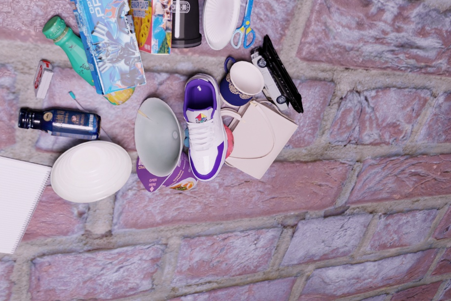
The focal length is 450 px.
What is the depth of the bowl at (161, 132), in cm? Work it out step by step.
Edges: (158, 98), (158, 176)
Actual size ≈ 17.3 cm
Apparent size = 176 - 98 = 78 px
Distance from the camera = focal length · actual size / apparent size = 450 · 17.3 / 78 = 99.8 cm
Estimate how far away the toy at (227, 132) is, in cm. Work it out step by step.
Edges: (185, 128), (234, 144)
Actual size ≈ 12.2 cm
Apparent size = √((234 - 185)² + (144 - 128)²) = 52 px
Distance from the camera = focal length · actual size / apparent size = 450 · 12.2 / 52 = 105.6 cm
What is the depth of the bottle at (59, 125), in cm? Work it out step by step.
Edges: (18, 116), (100, 128)
Actual size ≈ 16.8 cm
Apparent size = √((100 - 18)² + (128 - 116)²) = 83 px
Distance from the camera = focal length · actual size / apparent size = 450 · 16.8 / 83 = 91.1 cm
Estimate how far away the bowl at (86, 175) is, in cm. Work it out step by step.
Edges: (50, 171), (131, 171)
Actual size ≈ 17.8 cm
Apparent size = 131 - 50 = 81 px
Distance from the camera = focal length · actual size / apparent size = 450 · 17.8 / 81 = 98.9 cm
